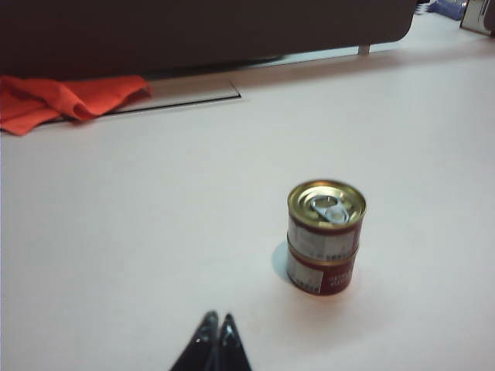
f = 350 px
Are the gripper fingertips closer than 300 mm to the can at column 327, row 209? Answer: Yes
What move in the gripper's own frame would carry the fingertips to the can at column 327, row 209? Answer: Right 58 mm / down 49 mm / forward 136 mm
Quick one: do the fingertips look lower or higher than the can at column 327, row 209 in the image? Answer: Lower
